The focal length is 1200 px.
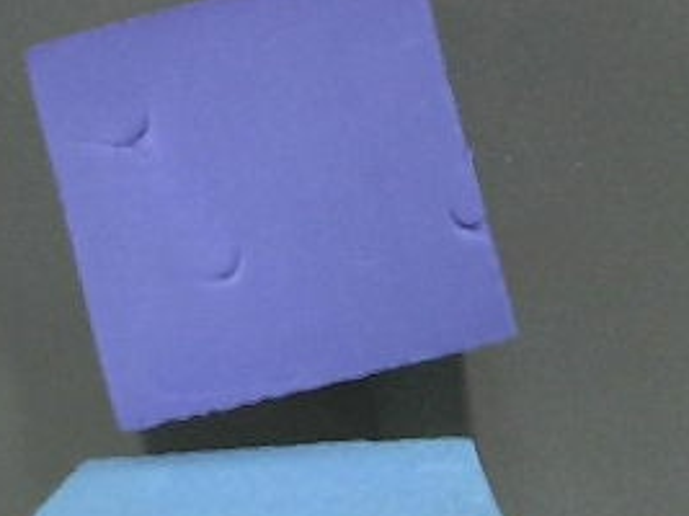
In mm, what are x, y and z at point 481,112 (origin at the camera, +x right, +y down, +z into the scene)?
(27, -29, 239)

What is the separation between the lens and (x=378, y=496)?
0.16 meters

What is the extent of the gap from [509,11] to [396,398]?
0.08 m

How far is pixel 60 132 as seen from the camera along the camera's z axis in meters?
0.17

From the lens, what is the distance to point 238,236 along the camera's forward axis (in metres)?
0.18

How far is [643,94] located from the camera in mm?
241

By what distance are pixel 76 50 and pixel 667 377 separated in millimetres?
136

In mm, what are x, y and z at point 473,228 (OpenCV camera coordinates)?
(19, -5, 181)

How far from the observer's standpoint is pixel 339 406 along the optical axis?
0.799 ft

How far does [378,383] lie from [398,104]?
0.08m

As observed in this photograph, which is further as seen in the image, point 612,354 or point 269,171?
point 612,354

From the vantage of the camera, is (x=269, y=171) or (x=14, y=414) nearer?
(x=269, y=171)

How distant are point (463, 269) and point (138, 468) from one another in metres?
0.06

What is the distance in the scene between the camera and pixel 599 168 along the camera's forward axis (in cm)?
24.2

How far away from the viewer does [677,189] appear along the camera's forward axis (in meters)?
0.24

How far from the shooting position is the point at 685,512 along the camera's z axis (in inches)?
9.87

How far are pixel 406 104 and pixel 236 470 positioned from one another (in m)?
0.06

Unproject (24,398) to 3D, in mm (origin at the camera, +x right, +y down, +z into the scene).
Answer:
(-64, 29, 239)

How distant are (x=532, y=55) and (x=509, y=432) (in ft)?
0.24

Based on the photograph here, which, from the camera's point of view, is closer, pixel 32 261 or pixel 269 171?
pixel 269 171

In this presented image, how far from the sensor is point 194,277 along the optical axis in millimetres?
178
